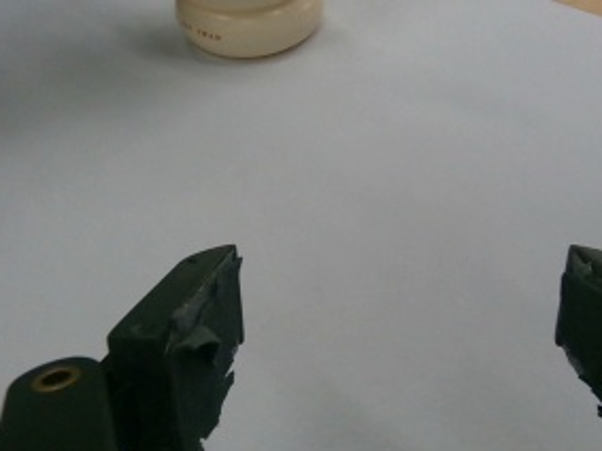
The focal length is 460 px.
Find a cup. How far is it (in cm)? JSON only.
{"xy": [247, 26], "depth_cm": 29.1}
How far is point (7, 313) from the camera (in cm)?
20.5
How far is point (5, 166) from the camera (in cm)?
26.0
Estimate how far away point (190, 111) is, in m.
0.284
